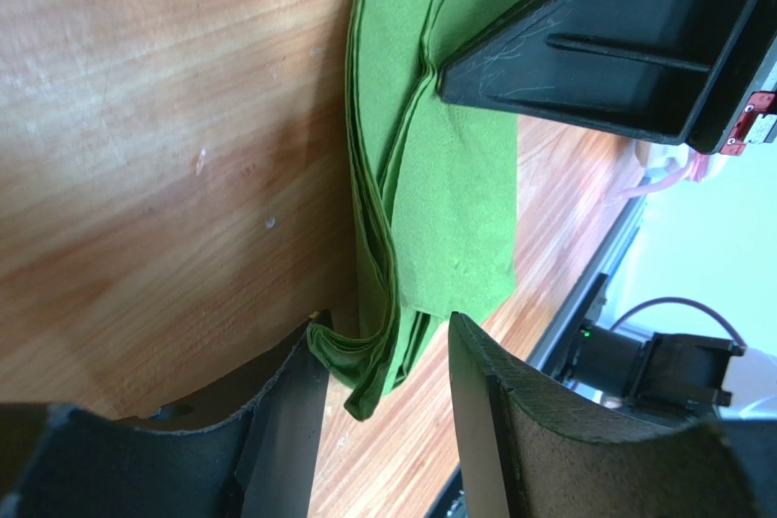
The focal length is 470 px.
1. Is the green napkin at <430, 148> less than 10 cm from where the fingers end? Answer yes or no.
Yes
